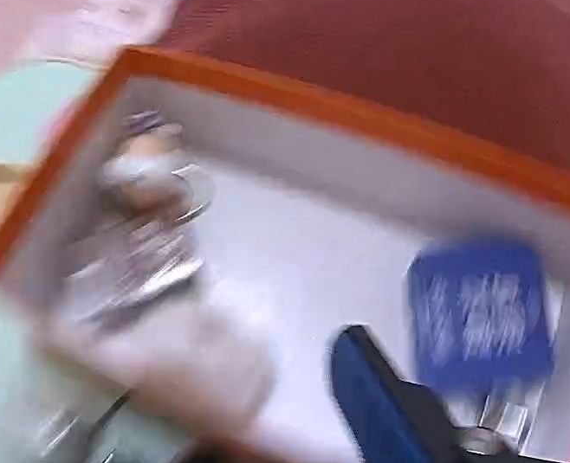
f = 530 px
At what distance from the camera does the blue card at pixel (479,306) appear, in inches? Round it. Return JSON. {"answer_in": 9}
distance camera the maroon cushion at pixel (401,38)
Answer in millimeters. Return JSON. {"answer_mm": 270}
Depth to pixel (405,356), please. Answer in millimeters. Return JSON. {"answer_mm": 220}
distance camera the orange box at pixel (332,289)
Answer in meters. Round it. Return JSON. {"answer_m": 0.23}
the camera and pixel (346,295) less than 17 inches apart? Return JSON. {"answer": true}
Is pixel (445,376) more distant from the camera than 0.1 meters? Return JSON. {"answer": true}
